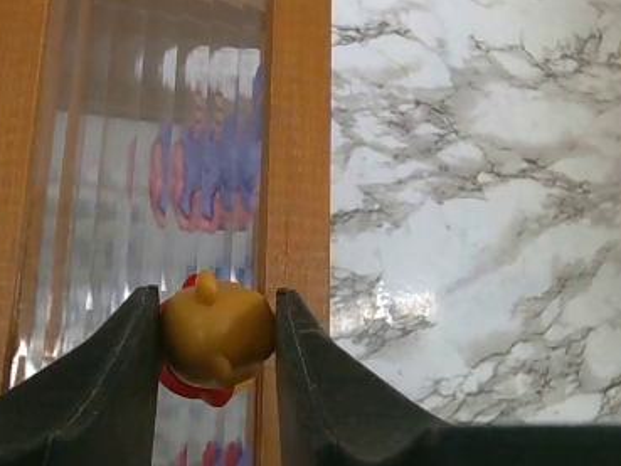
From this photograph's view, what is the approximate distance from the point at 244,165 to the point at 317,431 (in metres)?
0.131

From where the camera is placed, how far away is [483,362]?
0.542 m

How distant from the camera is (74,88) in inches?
7.09

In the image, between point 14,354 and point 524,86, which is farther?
point 524,86

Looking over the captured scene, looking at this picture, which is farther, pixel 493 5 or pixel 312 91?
pixel 493 5

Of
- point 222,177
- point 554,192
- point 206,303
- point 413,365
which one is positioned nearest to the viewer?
point 206,303

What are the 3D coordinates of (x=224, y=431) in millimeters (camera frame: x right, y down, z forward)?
(-23, 54, 178)

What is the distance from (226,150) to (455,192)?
0.399 meters

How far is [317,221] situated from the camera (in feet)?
0.639

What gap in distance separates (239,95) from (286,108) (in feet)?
0.050

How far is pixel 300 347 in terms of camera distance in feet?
0.347

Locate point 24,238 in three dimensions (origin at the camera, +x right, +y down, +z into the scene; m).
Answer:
(-0.075, 0.001, 0.165)

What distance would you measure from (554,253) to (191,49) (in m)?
0.466

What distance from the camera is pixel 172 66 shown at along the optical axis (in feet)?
0.637

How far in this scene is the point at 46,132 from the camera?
17.4 cm

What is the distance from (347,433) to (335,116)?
1.584 ft

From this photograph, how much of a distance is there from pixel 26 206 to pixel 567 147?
549 mm

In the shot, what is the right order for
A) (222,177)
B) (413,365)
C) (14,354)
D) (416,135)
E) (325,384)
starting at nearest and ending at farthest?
1. (325,384)
2. (14,354)
3. (222,177)
4. (413,365)
5. (416,135)

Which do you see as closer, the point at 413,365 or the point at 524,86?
the point at 413,365

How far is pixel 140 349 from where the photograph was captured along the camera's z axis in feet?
0.352

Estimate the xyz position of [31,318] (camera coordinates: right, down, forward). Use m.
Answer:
(-0.072, 0.022, 0.164)

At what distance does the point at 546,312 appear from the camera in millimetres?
572

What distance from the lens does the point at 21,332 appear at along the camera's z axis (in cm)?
16.3
